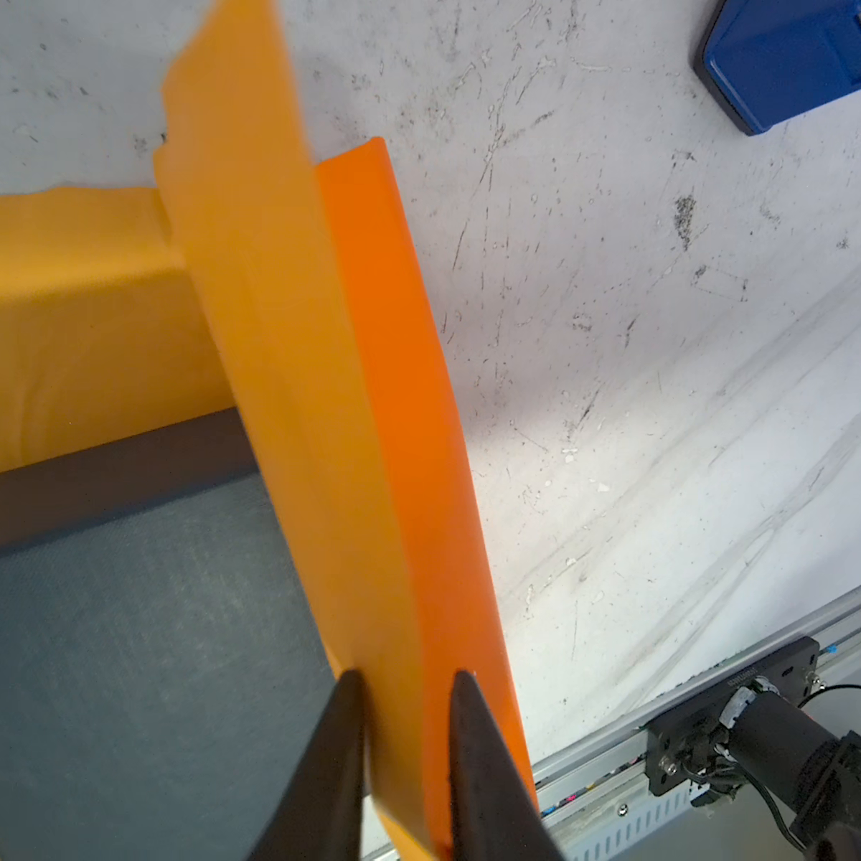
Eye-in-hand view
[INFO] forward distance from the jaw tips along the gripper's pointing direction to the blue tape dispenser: 0.20 meters
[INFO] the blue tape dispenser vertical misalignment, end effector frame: up 0.13 meters
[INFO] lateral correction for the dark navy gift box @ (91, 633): left
